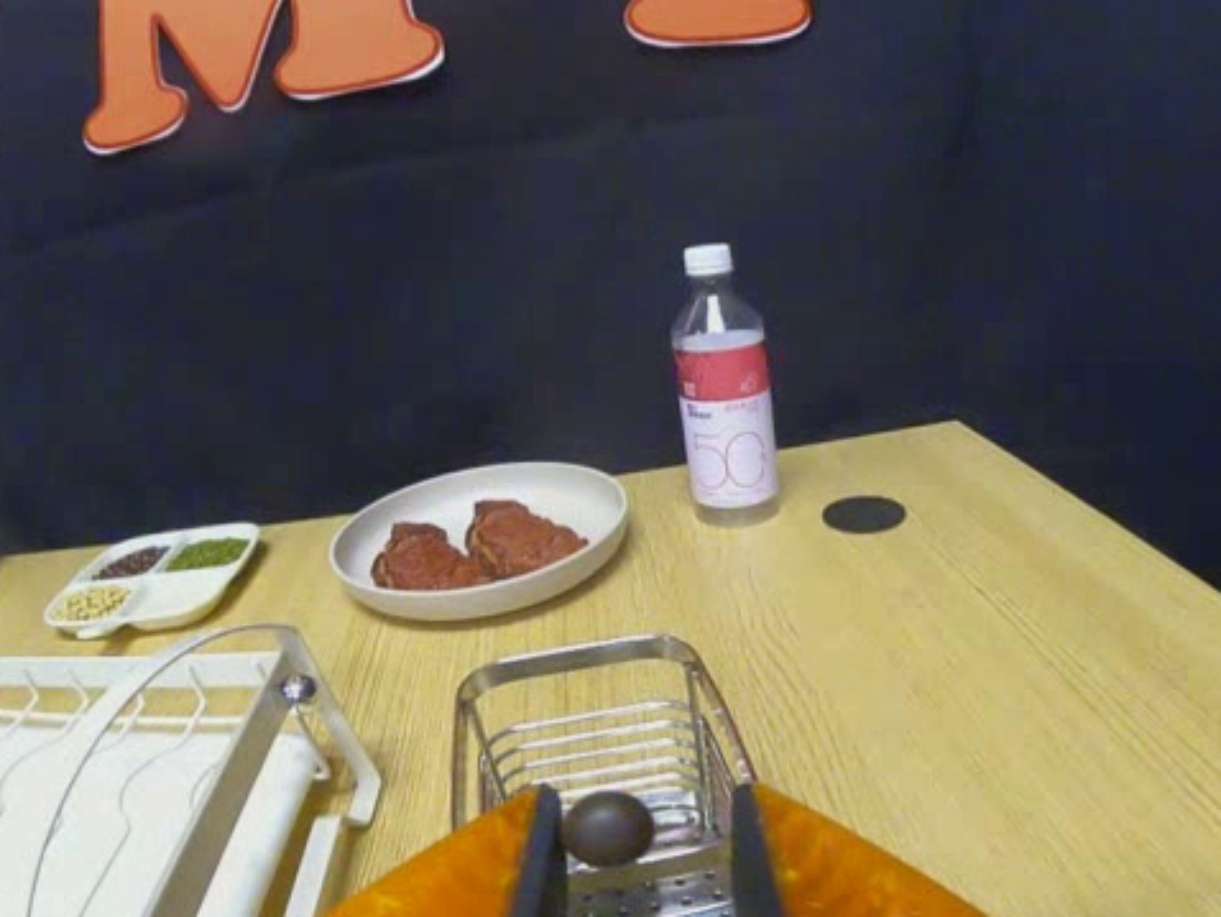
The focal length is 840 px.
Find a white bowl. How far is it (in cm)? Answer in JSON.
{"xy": [565, 491], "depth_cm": 56.6}
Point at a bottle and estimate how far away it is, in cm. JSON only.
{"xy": [724, 369], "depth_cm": 48.7}
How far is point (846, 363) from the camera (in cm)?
68.4
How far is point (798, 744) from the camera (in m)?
0.304
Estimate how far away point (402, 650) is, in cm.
41.1
